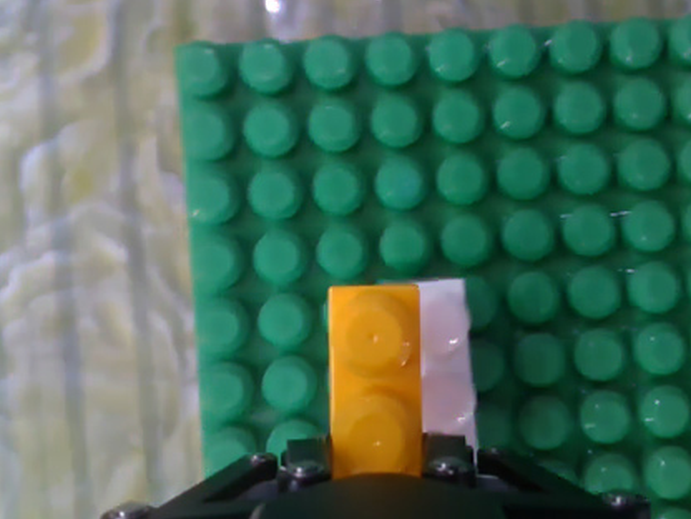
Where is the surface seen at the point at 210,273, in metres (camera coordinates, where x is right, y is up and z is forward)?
(-0.067, -0.007, 0.375)

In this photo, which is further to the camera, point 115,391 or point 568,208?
point 115,391

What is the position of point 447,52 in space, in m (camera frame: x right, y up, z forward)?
(0.051, 0.104, 0.373)

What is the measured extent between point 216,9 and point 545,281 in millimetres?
241

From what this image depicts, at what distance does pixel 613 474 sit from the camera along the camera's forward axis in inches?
14.76

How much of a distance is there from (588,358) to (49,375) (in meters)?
0.29

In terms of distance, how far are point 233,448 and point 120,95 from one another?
0.678 feet

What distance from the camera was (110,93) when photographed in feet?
1.42

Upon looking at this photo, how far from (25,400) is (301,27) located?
261 millimetres

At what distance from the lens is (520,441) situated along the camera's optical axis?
38.0 cm

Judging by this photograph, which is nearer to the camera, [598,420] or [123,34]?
[598,420]

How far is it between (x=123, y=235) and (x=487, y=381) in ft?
0.72

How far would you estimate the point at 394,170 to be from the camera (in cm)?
37.4

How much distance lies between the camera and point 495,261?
0.38 m

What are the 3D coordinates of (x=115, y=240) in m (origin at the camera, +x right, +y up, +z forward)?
(-0.129, 0.011, 0.433)

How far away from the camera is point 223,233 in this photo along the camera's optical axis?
37.9cm

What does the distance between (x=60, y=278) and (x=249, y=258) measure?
12.4 cm

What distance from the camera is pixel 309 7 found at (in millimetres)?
434

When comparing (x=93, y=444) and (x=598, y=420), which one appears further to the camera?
(x=93, y=444)

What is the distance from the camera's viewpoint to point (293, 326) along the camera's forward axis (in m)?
0.37

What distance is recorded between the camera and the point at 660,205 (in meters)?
0.38
